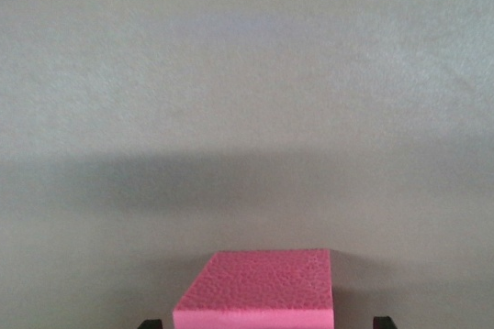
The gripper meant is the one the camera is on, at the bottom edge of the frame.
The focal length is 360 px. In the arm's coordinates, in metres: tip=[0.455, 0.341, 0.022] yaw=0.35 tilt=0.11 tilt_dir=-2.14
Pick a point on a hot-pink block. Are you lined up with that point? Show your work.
Hot-pink block: pixel (252, 319)
Where the gripper would land: (269, 322)
Error right in the picture ≈ -0.001 m
Error up in the picture ≈ 0.022 m
Picture right, in the arm's axes = (cos(yaw), sin(yaw)) = (cos(0.35), sin(0.35)) = (0.939, 0.343)
Picture up, in the arm's axes = (-sin(yaw), cos(yaw)) = (-0.343, 0.939)
Move = error right × picture right + error up × picture up = -0.001 × (0.939, 0.343) + 0.022 × (-0.343, 0.939) = (-0.008, 0.020) m
New position = tip + move = (0.455, 0.341) + (-0.008, 0.020) = (0.447, 0.361) m
Length of the move = √((-0.008)² + 0.020²) = 0.022 m
Lined up (within 0.02 m)? 0.022 ≥ 0.02, so no
